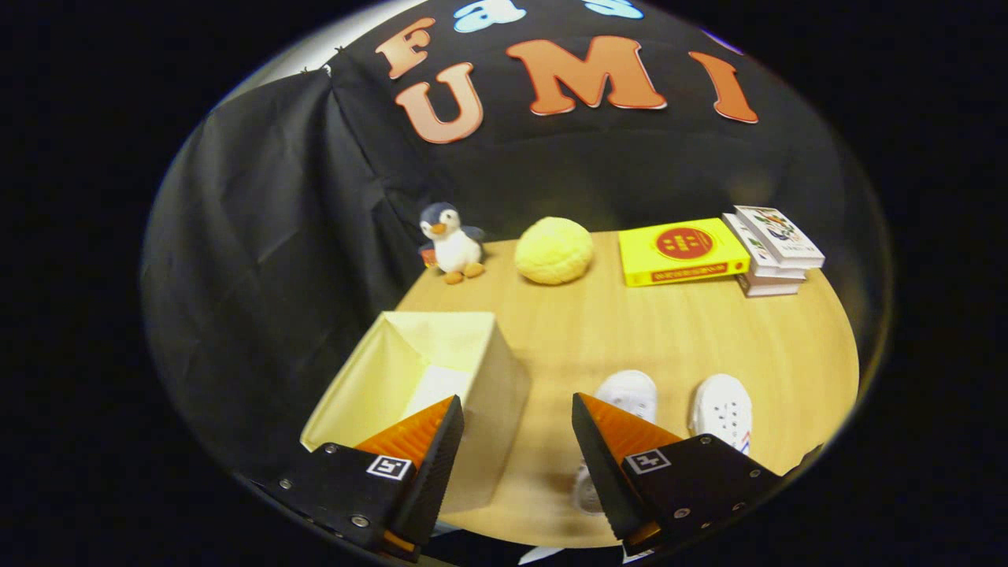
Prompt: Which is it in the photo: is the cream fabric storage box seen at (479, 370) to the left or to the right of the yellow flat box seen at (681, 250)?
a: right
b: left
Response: b

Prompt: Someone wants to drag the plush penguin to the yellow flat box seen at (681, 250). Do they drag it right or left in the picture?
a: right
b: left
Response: a

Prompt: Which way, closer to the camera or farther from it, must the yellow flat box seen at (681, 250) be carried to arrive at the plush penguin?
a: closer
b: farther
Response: b

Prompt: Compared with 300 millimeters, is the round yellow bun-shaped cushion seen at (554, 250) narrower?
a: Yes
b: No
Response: a

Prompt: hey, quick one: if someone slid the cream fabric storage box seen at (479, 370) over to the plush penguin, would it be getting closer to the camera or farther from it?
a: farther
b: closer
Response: a

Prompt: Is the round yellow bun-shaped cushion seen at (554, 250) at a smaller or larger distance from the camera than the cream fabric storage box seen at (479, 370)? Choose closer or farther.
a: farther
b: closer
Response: a

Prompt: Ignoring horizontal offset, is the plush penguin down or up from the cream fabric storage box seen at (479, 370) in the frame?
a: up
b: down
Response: a

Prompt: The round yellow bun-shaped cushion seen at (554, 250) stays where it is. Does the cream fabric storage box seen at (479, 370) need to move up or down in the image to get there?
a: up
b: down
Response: a

